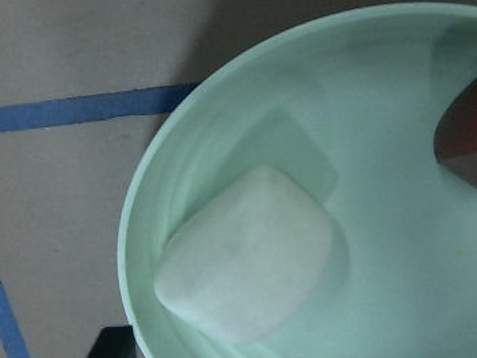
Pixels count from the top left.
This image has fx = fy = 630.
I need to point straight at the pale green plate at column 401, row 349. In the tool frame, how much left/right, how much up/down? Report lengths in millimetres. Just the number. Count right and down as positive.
[39, 50]

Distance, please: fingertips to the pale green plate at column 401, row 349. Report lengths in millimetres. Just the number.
113

